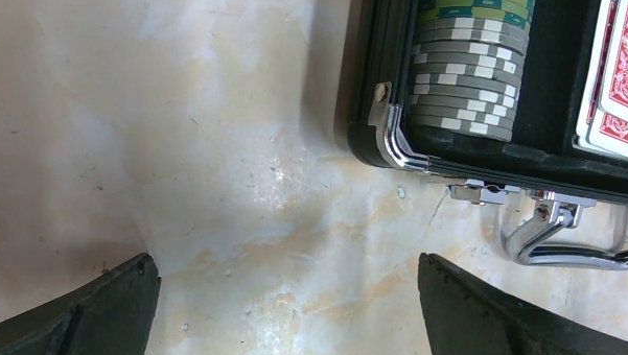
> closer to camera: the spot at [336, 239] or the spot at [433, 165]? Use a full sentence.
From the camera's viewpoint, the closer of the spot at [336, 239] and the spot at [433, 165] is the spot at [433, 165].
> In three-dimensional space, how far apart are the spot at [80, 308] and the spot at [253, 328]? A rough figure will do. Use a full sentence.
The Euclidean distance from the spot at [80, 308] to the spot at [253, 328] measures 86 millimetres.
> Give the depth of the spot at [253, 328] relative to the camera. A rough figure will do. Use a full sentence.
The photo places the spot at [253, 328] at a depth of 167 millimetres.
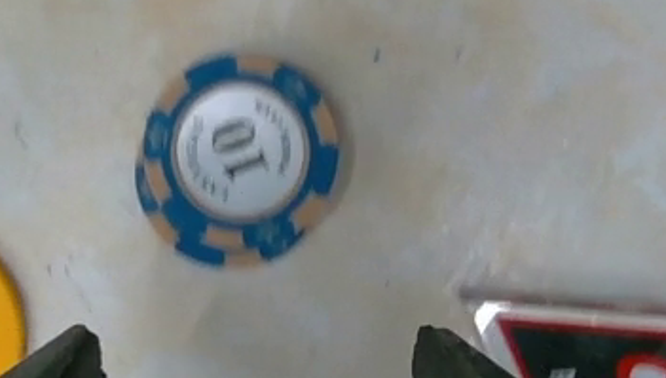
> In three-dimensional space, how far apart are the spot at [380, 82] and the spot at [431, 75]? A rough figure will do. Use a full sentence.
The Euclidean distance from the spot at [380, 82] to the spot at [431, 75] measures 11 millimetres.
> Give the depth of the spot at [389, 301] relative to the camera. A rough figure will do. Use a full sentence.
The photo places the spot at [389, 301] at a depth of 178 millimetres.
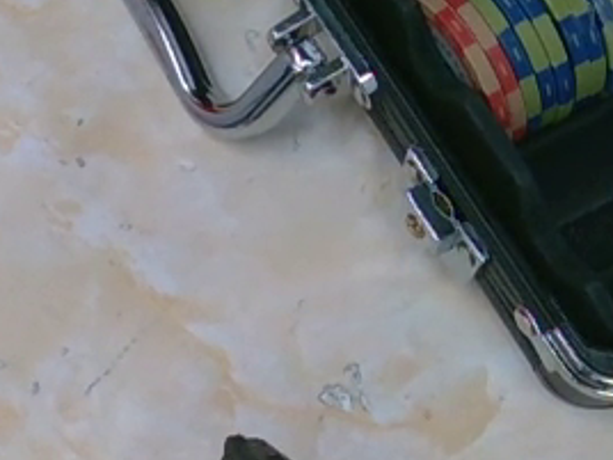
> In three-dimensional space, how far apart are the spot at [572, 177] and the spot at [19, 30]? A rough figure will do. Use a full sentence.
The Euclidean distance from the spot at [572, 177] to the spot at [19, 30] measures 147 millimetres.
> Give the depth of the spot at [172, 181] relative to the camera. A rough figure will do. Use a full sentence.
The photo places the spot at [172, 181] at a depth of 256 millimetres.
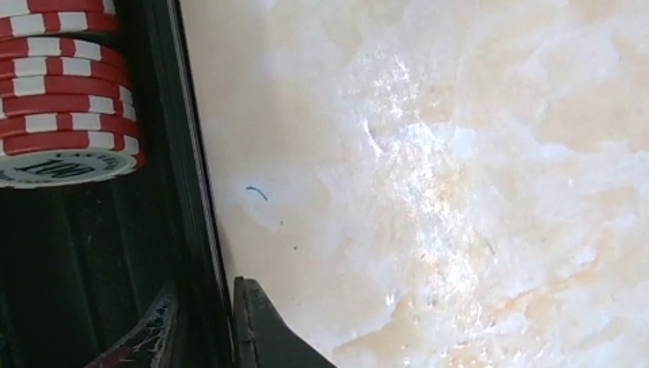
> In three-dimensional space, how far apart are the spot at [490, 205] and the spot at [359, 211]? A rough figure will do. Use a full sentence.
The Euclidean distance from the spot at [490, 205] to the spot at [359, 211] measures 36 millimetres.
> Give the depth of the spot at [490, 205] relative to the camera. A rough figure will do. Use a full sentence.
The photo places the spot at [490, 205] at a depth of 171 millimetres.
